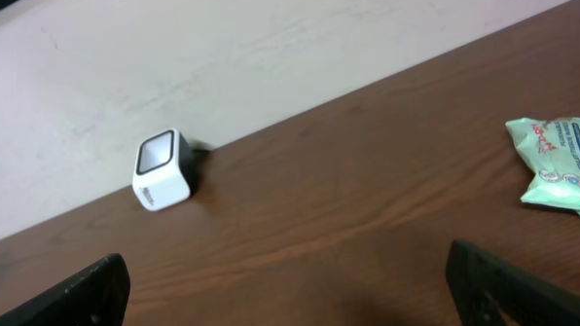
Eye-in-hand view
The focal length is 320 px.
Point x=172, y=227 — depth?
~46.3 cm
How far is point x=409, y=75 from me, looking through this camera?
~56.5 cm
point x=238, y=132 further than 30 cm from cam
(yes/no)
yes
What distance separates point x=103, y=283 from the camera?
~7.8 cm
